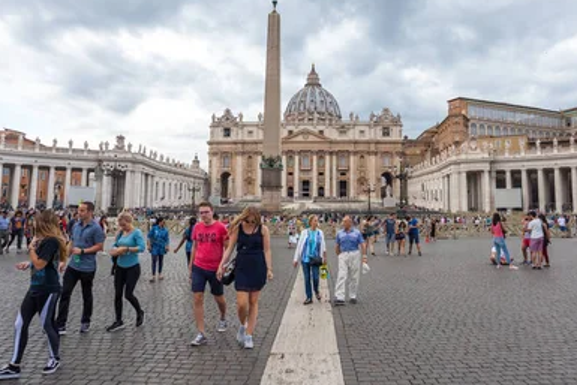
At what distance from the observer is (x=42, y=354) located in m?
5.09

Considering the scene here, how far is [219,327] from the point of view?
6.02 meters

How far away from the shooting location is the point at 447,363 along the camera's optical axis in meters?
4.55

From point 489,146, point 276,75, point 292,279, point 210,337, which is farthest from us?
point 489,146

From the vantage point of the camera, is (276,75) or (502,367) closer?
(502,367)

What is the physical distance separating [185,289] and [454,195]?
156 ft

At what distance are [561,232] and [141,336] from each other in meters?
27.8

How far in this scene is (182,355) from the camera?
16.4 feet

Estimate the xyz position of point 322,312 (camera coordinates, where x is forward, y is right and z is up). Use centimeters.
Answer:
(702, 53, -179)

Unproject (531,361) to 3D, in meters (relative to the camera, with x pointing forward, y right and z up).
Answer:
(4.54, 2.41, -1.67)

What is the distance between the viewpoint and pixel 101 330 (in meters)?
6.07

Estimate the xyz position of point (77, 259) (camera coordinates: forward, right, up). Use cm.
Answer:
(573, -251, -79)

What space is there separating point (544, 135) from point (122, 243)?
7472 centimetres

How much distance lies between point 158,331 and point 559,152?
48.1 metres

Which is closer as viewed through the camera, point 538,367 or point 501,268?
point 538,367

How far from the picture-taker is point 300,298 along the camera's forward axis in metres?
8.15

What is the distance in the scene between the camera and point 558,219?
89.5 feet

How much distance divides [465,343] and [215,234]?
3.09m

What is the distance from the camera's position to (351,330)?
5924 mm

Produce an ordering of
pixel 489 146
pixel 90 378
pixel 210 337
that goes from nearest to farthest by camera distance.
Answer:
pixel 90 378 < pixel 210 337 < pixel 489 146

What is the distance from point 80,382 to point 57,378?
276 mm

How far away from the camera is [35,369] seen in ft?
15.1

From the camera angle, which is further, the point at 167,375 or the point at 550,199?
the point at 550,199
